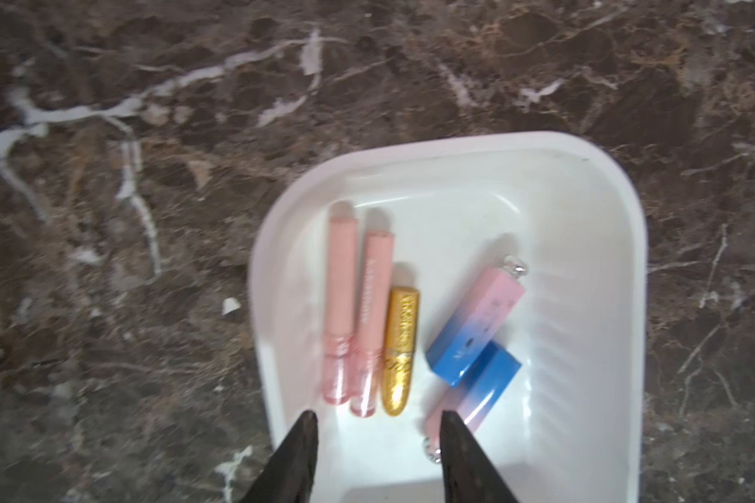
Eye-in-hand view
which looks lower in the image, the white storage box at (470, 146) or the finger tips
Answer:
The finger tips
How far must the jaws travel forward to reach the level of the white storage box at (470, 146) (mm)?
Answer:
57 mm
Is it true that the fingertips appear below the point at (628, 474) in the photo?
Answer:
No
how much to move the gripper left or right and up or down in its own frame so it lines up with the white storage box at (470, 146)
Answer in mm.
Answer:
Right by 34 mm; up by 72 mm
